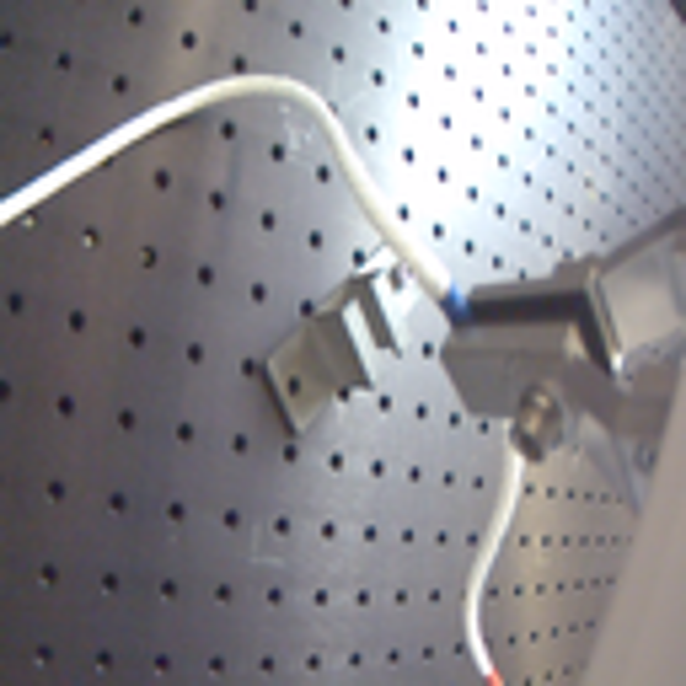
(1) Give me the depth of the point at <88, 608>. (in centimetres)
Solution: 19.4
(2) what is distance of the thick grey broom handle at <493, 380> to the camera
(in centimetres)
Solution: Not found.
